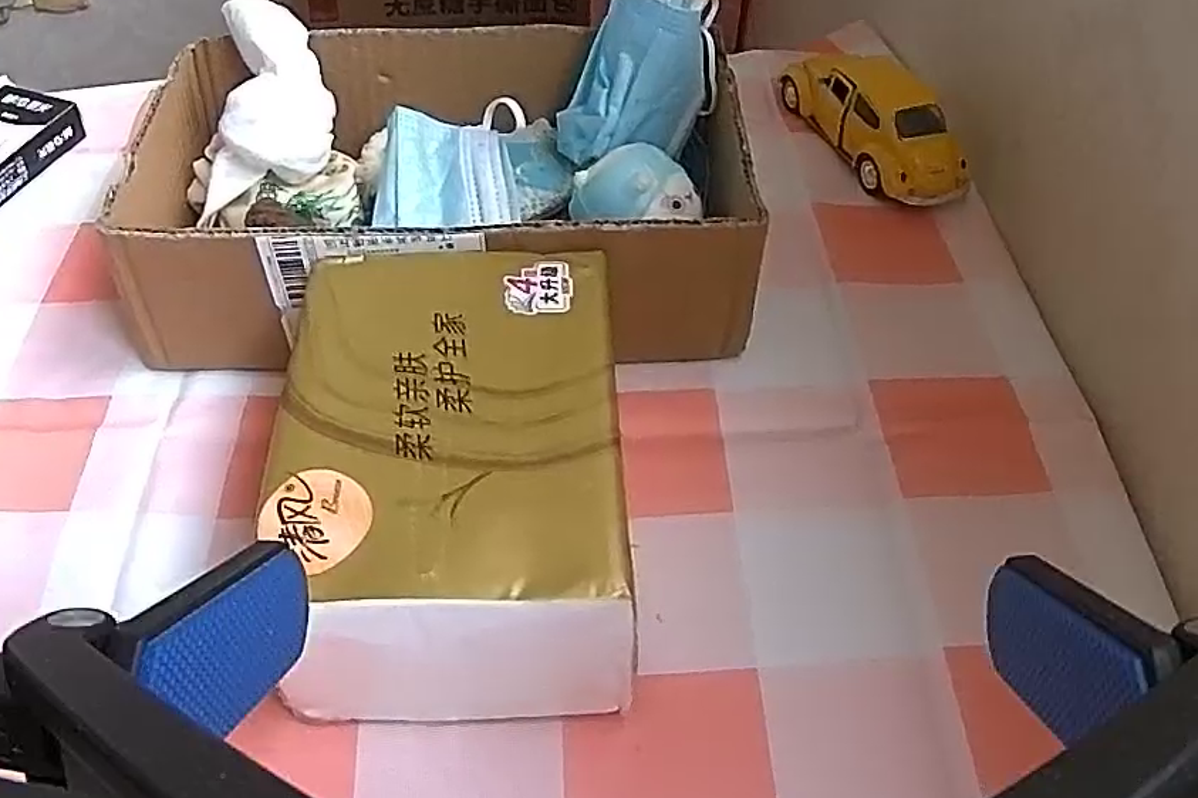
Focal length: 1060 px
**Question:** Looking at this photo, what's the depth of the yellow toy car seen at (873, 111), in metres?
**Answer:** Approximately 0.460 m.

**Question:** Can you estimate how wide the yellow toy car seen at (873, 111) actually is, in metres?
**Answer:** About 0.049 m across.

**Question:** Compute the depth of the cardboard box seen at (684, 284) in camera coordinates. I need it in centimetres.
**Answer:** It's about 35.3 cm away.

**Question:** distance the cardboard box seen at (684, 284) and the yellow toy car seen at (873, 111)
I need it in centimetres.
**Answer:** roughly 16.0 cm

